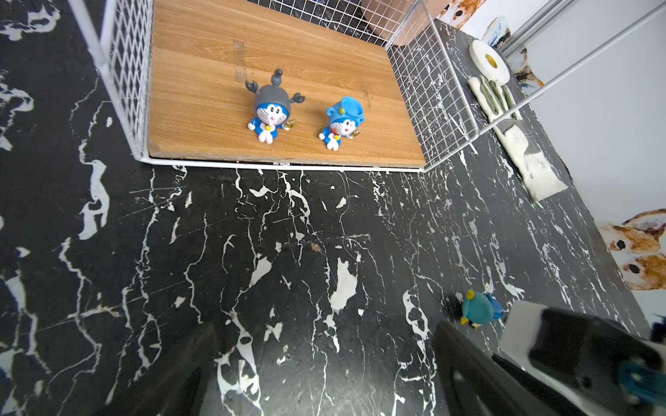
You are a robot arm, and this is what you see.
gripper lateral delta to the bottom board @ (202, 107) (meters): left: 0.102
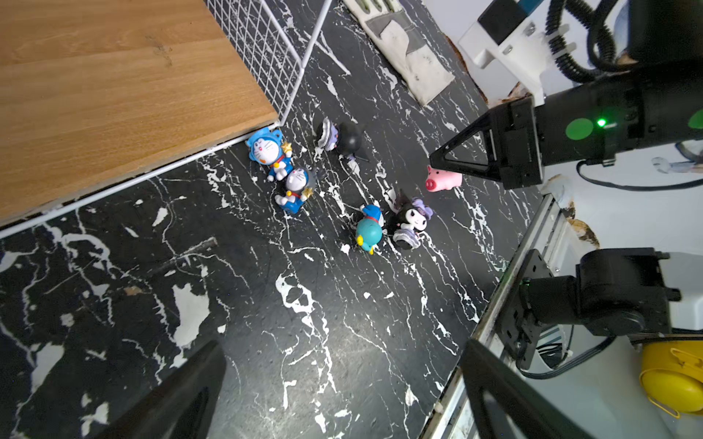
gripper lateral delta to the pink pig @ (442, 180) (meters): right: 0.113
